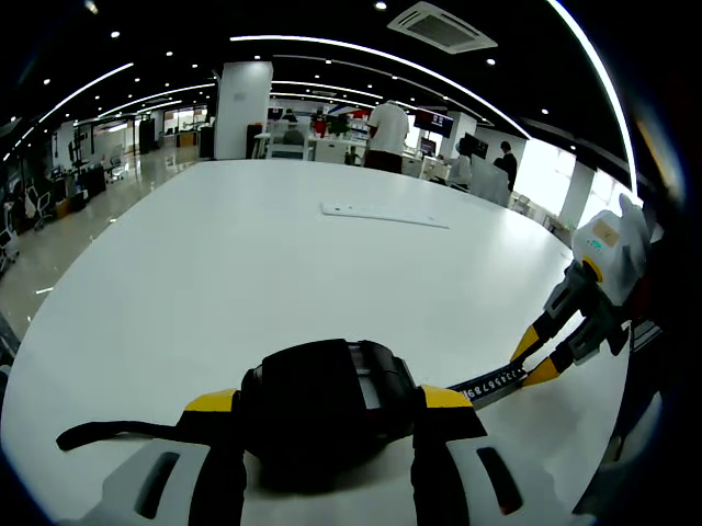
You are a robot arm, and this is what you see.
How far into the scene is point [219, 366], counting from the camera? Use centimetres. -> 15.0cm
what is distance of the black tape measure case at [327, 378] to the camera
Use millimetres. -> 76mm
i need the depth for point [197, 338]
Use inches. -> 6.5in
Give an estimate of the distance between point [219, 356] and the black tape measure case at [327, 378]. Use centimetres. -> 12.3cm
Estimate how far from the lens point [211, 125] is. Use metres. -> 3.870m
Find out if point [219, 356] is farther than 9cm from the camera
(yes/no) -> yes
